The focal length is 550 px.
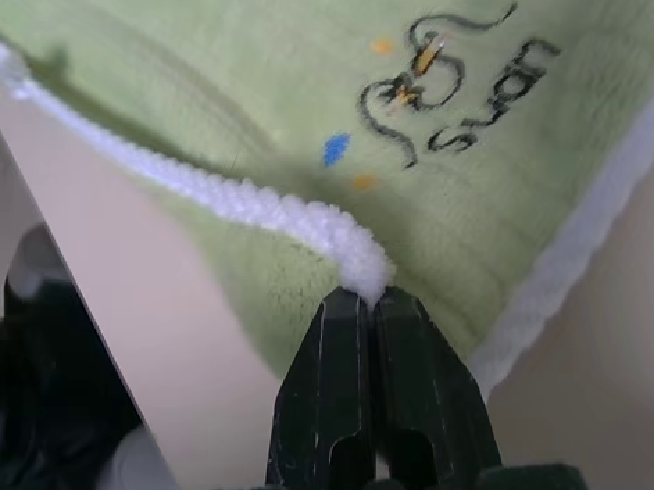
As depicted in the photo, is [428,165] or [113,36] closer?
[428,165]

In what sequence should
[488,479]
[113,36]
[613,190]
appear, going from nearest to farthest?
[488,479] → [613,190] → [113,36]

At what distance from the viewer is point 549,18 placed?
15.4 centimetres

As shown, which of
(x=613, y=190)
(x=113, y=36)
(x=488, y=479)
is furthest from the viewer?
(x=113, y=36)

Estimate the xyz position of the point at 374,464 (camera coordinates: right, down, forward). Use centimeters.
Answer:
(0.7, 3.4, 8.4)

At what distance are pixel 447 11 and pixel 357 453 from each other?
0.440 ft

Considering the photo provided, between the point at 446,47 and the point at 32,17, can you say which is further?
the point at 32,17

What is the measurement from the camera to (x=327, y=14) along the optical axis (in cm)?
17.2

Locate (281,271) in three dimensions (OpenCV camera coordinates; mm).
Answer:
(-13, 7, 152)

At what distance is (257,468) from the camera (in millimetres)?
162

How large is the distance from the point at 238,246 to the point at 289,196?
0.079ft

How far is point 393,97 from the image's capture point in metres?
0.159

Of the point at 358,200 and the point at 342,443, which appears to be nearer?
the point at 342,443

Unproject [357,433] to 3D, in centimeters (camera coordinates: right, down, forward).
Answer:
(0.4, 2.8, 8.0)

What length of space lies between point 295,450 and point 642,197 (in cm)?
10.5

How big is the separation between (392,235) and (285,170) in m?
0.038

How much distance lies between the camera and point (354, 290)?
0.123 m

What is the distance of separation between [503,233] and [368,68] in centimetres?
6.1

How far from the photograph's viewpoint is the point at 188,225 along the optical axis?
0.638 feet

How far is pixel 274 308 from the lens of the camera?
15.5 centimetres

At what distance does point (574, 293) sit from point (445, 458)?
0.076 meters

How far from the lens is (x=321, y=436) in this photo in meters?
0.080

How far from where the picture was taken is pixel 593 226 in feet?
0.447
